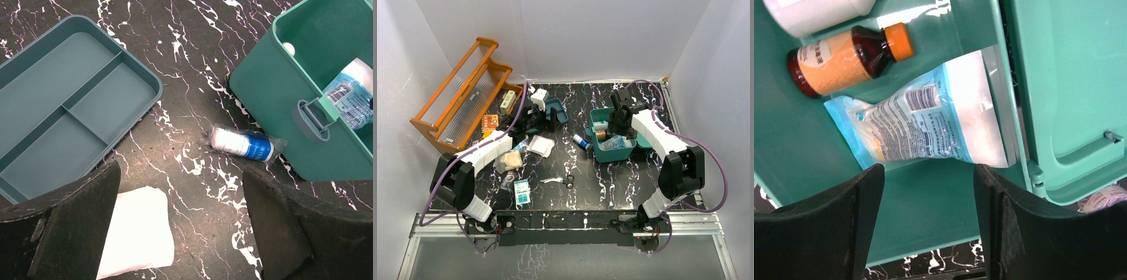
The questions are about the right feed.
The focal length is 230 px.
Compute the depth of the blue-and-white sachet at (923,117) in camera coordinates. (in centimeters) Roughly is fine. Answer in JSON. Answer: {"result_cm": 19}
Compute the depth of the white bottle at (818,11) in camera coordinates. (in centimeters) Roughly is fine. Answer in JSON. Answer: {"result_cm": 17}
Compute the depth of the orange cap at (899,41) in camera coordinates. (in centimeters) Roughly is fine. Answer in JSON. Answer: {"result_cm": 19}
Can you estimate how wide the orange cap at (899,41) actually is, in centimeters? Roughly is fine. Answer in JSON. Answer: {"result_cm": 2}
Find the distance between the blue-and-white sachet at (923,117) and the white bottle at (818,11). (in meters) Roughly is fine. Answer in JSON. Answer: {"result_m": 0.11}
